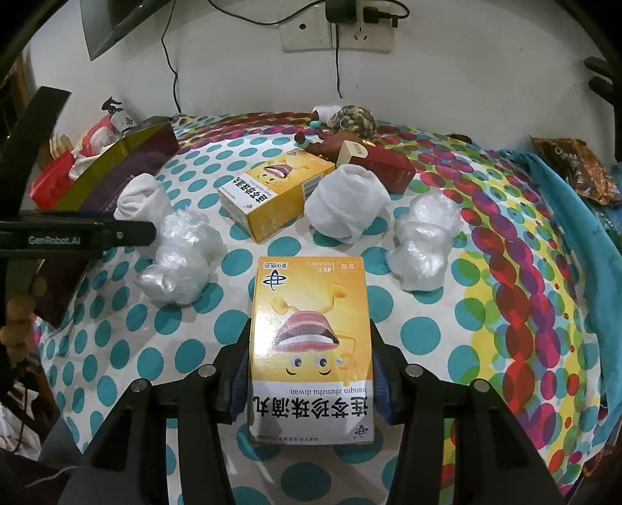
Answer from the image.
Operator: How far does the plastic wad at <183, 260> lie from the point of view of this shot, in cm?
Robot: 13 cm.
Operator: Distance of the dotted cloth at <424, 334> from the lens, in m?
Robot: 0.12 m.
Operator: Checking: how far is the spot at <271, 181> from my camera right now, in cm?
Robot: 17 cm.
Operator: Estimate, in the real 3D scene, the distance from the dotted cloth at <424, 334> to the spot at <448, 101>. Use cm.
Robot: 32 cm.
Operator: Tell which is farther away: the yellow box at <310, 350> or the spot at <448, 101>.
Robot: The spot at <448, 101>.
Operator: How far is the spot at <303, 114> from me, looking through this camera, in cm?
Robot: 34 cm.
